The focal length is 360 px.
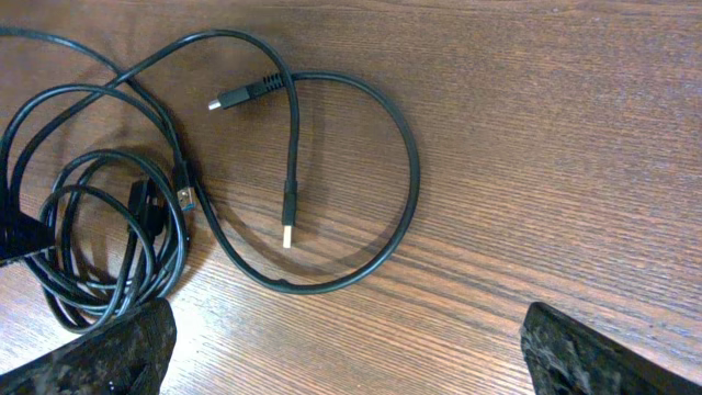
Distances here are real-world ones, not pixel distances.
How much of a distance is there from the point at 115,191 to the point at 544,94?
30.4 cm

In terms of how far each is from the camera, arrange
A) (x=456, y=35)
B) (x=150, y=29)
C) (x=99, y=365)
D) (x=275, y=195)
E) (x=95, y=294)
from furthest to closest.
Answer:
1. (x=150, y=29)
2. (x=95, y=294)
3. (x=275, y=195)
4. (x=456, y=35)
5. (x=99, y=365)

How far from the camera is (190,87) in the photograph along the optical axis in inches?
10.47

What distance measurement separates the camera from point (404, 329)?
7.67 inches

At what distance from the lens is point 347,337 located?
0.671ft

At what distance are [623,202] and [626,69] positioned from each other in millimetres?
67

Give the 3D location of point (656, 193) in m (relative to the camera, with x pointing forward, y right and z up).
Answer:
(0.165, 0.145, 0.001)

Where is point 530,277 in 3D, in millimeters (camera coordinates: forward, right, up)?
(178, 92, -41)

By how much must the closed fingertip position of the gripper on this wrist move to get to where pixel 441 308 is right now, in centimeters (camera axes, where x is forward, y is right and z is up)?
(9.5, 5.0, -2.5)

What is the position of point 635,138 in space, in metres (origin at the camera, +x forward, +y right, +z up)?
(0.171, 0.139, 0.028)

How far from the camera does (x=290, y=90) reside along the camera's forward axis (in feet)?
0.741

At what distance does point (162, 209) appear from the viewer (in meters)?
0.256

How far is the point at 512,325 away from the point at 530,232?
1.88 inches

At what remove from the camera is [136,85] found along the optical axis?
278 mm

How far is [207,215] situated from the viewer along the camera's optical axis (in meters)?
0.239

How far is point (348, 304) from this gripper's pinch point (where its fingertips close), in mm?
115

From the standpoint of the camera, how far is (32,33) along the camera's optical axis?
0.333 m

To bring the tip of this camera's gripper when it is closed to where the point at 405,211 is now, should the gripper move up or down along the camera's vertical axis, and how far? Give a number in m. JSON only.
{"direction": "up", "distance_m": 0.026}

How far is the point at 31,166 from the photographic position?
315 mm

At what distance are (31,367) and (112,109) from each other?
11.27 inches

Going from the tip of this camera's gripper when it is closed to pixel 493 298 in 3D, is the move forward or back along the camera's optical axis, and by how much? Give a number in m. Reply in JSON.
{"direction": "forward", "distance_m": 0.088}

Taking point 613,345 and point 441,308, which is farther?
point 441,308

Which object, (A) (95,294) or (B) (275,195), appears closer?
(B) (275,195)

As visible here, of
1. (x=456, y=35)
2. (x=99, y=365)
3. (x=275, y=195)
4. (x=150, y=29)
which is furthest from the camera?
(x=150, y=29)

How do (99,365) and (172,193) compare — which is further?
(172,193)

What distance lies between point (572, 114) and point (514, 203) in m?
0.054

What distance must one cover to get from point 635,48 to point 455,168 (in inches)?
4.10
